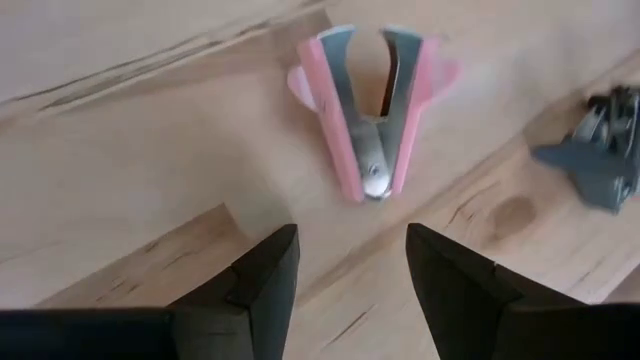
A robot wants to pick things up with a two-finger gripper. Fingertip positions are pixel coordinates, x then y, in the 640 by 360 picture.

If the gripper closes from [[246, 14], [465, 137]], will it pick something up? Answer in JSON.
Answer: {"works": true}

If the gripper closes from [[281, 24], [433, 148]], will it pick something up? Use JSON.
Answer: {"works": true}

